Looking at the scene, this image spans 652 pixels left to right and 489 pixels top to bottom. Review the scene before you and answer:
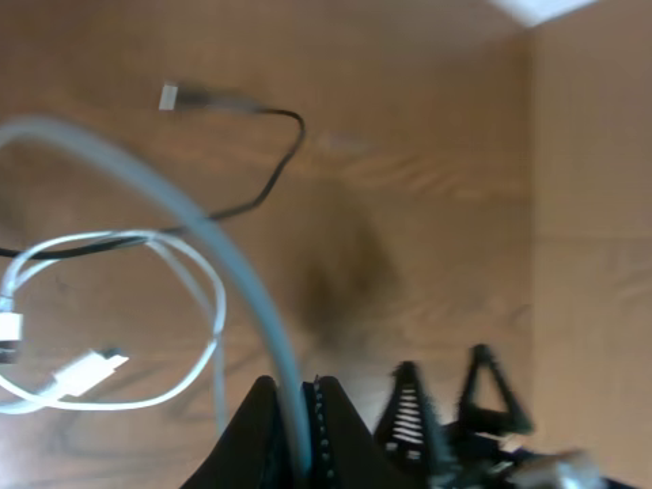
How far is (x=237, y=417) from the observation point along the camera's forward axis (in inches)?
2.86

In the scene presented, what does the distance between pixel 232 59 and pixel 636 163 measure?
2.179 ft

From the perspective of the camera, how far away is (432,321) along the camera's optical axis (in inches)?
25.04

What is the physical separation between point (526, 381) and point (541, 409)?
0.205ft

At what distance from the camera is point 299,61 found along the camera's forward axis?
1.539 feet

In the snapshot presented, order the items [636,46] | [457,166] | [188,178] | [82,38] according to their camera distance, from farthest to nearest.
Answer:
[636,46], [457,166], [188,178], [82,38]

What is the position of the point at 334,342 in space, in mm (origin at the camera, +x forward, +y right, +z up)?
(509, 9, -113)

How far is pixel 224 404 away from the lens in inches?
16.29

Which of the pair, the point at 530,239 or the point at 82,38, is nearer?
the point at 82,38

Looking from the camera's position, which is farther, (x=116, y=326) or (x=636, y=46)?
(x=636, y=46)

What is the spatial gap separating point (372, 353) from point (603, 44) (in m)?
0.652

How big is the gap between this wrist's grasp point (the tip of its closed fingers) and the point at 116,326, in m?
0.302

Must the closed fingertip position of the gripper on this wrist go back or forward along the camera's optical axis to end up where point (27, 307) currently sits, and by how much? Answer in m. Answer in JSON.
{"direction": "forward", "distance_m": 0.210}

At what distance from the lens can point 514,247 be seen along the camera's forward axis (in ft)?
2.614

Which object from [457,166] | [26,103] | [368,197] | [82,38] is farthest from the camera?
[457,166]

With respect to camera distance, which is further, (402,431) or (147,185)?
(147,185)

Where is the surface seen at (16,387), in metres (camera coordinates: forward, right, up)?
(0.297, -0.220, -0.102)

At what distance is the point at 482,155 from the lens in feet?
2.357

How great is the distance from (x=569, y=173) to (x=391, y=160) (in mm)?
416

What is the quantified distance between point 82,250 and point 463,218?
53.5 cm

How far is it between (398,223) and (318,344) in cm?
19.3

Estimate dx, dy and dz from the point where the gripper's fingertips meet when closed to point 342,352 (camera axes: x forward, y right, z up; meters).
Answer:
(0.422, 0.026, -0.092)

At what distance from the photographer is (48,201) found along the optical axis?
31.2 centimetres

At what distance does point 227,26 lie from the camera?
41.1cm

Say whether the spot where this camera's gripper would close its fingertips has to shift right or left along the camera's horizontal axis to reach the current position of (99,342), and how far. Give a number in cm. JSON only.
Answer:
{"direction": "left", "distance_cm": 17.3}

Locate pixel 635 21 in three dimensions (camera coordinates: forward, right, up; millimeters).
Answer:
(727, 488, 355)

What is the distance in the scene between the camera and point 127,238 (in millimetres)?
352
